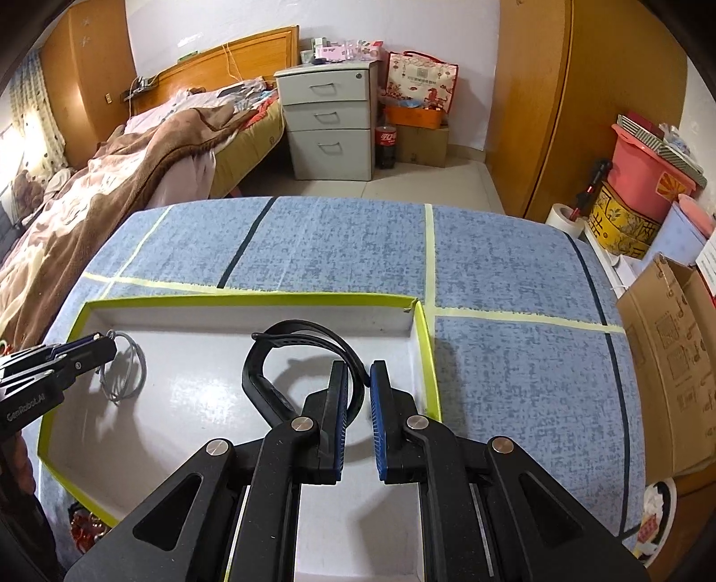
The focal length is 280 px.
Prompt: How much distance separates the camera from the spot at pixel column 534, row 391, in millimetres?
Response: 136

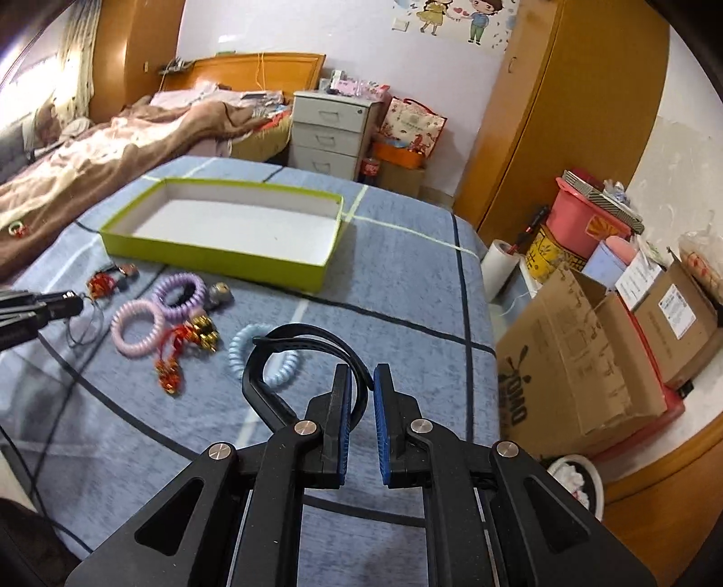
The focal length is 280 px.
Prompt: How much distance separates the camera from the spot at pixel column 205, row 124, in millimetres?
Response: 711

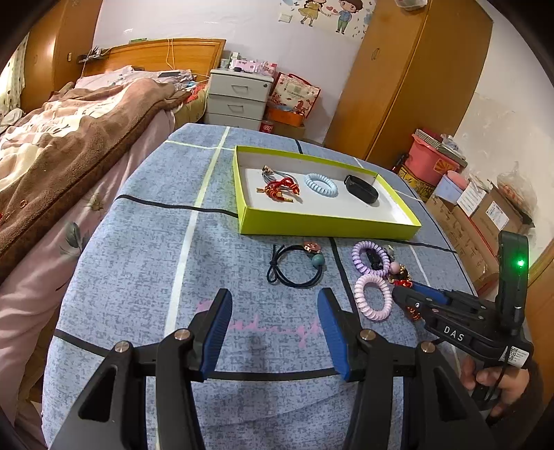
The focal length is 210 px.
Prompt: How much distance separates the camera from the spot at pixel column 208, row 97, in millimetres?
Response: 1092

